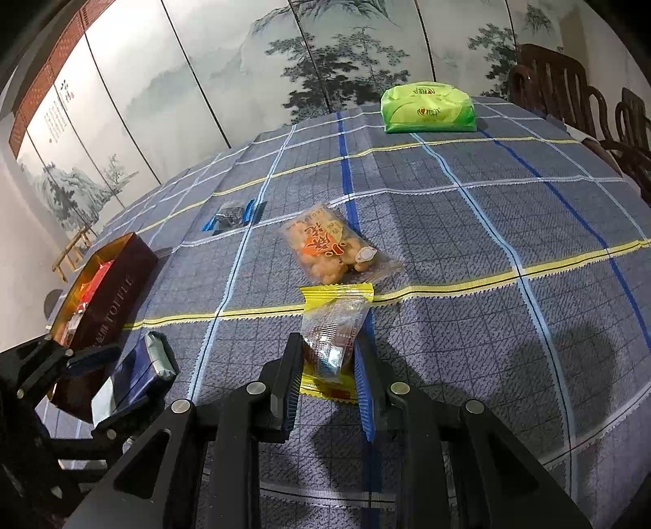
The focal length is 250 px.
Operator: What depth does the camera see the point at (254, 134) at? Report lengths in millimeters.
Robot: 951 millimeters.
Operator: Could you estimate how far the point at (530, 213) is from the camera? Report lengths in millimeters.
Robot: 147 millimeters.
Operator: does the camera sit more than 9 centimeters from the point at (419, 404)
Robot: No.
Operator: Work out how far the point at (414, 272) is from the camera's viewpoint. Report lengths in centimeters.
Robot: 14.7 centimeters.
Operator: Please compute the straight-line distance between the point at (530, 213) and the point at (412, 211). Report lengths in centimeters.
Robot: 10.3 centimeters.
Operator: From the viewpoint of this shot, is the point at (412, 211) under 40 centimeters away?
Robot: Yes.
